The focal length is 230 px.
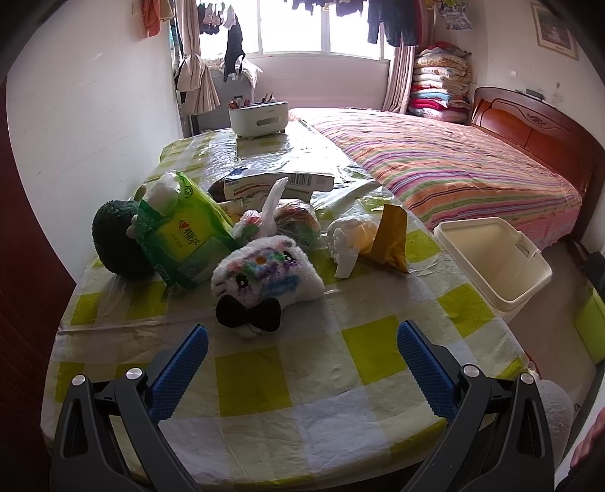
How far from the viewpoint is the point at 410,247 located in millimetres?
277

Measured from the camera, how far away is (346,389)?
0.154m

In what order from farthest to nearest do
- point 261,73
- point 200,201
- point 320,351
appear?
point 261,73 → point 200,201 → point 320,351

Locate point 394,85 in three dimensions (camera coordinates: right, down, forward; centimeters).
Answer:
(115.7, -215.1, 215.2)

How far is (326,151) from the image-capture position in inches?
22.26

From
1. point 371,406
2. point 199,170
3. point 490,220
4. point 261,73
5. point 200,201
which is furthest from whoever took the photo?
point 261,73

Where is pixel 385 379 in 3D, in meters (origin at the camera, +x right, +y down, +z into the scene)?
(0.066, 0.097, 0.157)

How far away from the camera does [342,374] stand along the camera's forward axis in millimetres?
164

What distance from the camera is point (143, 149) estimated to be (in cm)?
80.3

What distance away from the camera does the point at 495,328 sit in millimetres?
171

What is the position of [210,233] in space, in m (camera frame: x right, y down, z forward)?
(-0.098, -0.025, 0.233)

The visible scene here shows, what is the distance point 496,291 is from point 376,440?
0.415m

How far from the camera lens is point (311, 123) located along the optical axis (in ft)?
3.245

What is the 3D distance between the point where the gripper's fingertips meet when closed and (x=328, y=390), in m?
0.073

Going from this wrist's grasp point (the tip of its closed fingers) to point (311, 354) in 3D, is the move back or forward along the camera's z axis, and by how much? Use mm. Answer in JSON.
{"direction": "forward", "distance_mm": 48}

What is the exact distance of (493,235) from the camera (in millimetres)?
323

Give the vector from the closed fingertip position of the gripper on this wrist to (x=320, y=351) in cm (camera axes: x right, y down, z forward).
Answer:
(1.5, 4.3, 5.0)

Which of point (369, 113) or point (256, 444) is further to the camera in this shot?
point (369, 113)

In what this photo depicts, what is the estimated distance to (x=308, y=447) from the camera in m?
0.121

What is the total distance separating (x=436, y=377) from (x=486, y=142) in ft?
5.903

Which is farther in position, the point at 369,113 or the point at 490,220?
the point at 369,113

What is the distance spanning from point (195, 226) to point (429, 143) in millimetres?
848

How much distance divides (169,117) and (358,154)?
4.176 feet

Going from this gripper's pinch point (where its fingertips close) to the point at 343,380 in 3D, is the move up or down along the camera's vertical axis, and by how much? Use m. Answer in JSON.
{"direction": "down", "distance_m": 0.061}

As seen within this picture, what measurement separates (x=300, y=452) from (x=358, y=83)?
3.182m

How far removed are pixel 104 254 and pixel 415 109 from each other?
3.085 meters

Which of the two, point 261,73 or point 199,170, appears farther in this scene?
point 261,73
